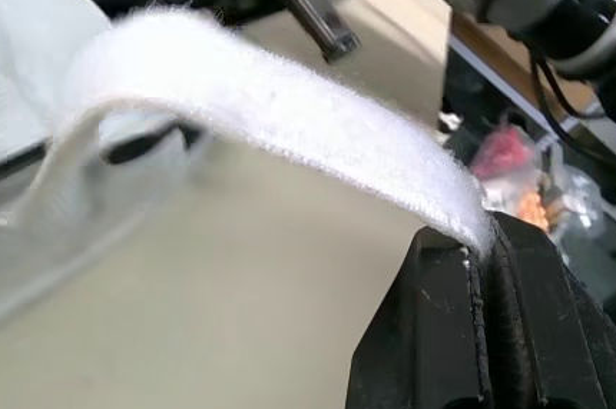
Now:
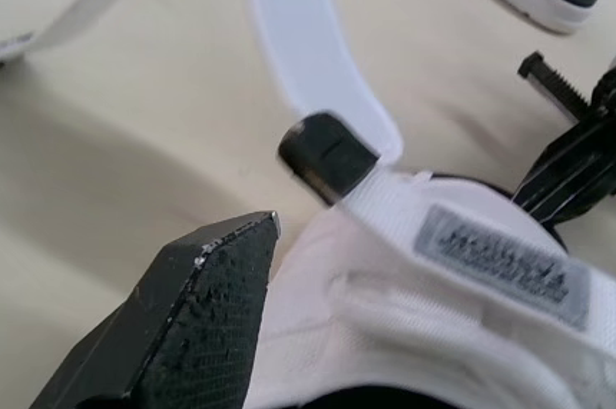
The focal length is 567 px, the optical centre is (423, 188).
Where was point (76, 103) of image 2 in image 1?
out of view
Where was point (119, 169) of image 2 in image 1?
out of view
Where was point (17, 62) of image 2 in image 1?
out of view
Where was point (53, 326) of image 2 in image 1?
out of view
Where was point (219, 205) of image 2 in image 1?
out of view
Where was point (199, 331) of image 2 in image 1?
on the gripper
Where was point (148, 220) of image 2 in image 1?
out of view
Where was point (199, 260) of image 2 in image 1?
on the gripper
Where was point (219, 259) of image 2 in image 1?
on the gripper
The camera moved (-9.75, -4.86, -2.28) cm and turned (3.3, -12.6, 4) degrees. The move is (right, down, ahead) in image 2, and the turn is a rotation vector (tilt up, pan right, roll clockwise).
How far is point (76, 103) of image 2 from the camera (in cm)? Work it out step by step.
Match in image 1: out of view, so can't triangulate
Depth by eye ≈ 19.0 cm
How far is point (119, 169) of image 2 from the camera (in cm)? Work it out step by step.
Match in image 1: out of view, so can't triangulate
Depth by eye ≈ 18.3 cm
